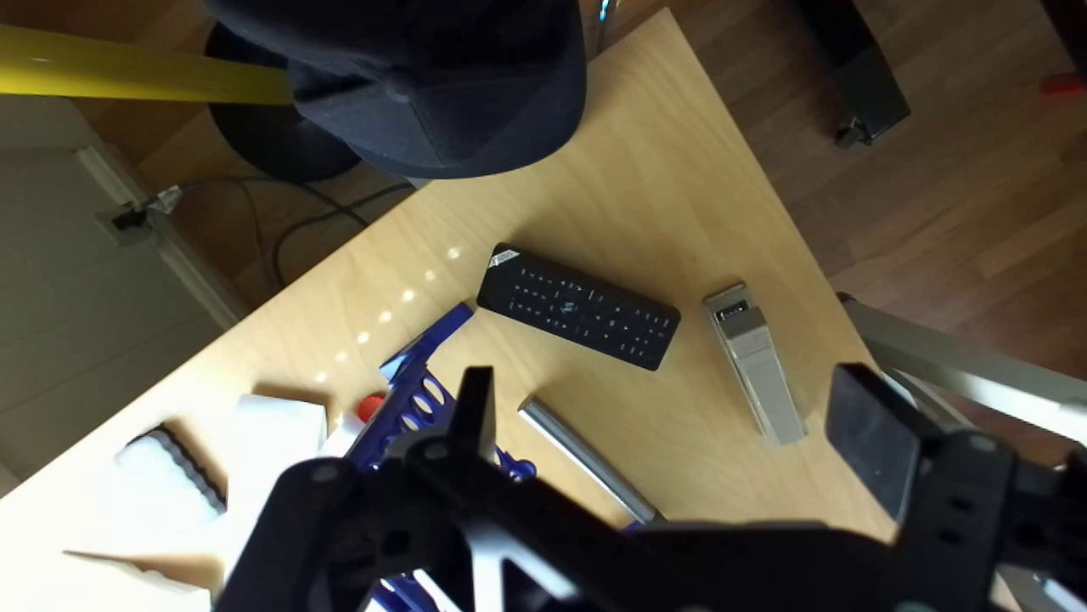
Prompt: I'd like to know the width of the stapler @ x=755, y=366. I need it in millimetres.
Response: 33 millimetres.

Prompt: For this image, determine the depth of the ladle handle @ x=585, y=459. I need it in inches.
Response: 21.6 inches.

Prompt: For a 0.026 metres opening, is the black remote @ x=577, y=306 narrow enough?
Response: No.

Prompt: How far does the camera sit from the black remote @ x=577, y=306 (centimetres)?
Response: 49.4 centimetres.

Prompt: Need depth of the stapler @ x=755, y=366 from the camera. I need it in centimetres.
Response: 47.3 centimetres.

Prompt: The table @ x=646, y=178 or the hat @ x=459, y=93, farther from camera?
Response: The table.

